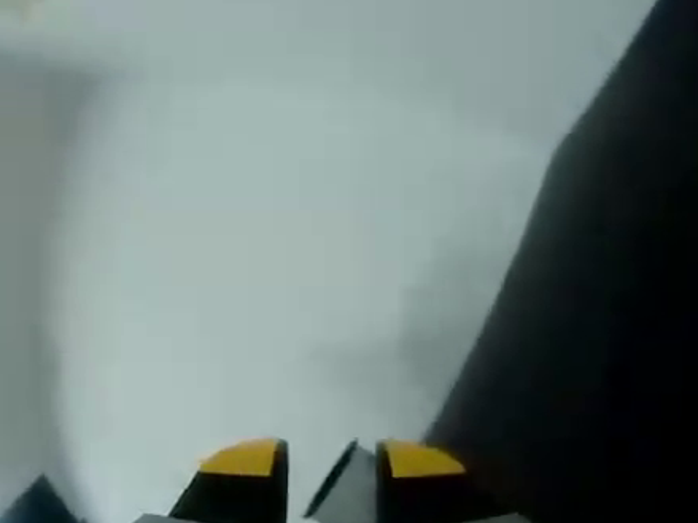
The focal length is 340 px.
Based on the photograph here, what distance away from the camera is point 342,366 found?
2.030 feet

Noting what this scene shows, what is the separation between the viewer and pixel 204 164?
71.3 centimetres

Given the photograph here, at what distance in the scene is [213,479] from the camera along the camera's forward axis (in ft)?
0.23

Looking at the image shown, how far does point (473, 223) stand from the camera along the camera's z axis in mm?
542

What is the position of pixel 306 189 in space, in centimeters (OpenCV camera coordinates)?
(-8.1, -13.9, 63.4)

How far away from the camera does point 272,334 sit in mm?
663

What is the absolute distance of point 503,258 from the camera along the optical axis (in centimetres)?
52.8

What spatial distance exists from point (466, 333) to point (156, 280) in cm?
74.0

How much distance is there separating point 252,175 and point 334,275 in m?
0.28

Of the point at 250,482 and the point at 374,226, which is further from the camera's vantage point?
the point at 374,226

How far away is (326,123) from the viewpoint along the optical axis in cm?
61.6

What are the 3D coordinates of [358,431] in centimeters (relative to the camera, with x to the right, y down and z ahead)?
(2.3, 33.9, 61.1)

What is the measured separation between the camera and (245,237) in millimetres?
679

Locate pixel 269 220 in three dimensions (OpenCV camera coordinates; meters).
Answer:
(-0.159, -0.085, 0.661)

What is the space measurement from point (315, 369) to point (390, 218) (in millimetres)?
324

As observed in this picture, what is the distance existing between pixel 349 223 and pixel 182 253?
16.64 inches

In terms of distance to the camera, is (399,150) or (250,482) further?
(399,150)

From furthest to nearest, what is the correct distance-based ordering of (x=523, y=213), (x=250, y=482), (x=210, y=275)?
(x=210, y=275) > (x=523, y=213) > (x=250, y=482)

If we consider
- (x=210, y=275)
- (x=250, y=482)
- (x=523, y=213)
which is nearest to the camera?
(x=250, y=482)

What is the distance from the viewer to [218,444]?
72.3 cm

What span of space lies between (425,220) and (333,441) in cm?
47.7

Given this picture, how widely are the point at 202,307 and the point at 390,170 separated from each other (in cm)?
50.9

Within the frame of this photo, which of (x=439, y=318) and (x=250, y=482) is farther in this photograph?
(x=439, y=318)
